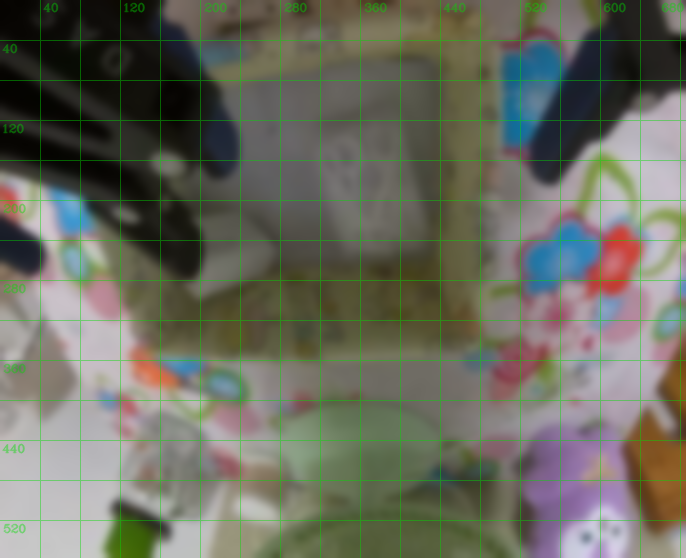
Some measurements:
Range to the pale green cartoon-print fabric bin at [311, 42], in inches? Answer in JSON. {"estimate_in": 4.7}
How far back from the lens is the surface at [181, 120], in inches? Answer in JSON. {"estimate_in": 2.4}
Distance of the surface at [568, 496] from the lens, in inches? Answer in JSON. {"estimate_in": 11.3}
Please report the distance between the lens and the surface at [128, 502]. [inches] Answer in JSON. {"estimate_in": 11.3}
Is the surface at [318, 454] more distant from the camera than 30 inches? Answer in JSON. {"estimate": false}
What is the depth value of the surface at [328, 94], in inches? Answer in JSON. {"estimate_in": 8.2}
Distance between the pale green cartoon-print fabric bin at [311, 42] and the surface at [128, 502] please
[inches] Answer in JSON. {"estimate_in": 16.1}
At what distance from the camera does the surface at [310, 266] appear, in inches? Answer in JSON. {"estimate_in": 10.2}
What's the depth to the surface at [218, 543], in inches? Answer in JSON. {"estimate_in": 14.9}
